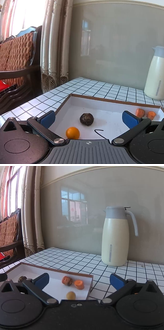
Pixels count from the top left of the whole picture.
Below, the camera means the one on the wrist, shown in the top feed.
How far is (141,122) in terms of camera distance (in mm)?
78

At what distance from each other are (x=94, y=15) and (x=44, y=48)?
1.336 ft

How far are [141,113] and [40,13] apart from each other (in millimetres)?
1284

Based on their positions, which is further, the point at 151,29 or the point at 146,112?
the point at 151,29

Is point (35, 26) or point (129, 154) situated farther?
point (35, 26)

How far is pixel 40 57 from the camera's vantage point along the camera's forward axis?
683mm

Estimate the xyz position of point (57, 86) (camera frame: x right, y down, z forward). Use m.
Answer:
(-0.171, 0.027, 0.712)

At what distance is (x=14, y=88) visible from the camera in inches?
27.81

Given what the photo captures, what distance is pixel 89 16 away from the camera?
601mm

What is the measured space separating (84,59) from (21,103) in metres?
0.555

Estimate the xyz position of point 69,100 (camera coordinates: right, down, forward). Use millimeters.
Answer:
(-43, 60, 334)

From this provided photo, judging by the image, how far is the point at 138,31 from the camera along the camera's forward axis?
0.487 meters

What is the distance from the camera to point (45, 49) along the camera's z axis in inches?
24.85

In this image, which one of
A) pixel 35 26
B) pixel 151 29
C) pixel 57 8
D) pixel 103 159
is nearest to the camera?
pixel 103 159

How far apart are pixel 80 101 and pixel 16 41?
97.1 cm

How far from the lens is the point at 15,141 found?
5.0cm

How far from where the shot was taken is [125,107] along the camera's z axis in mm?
310
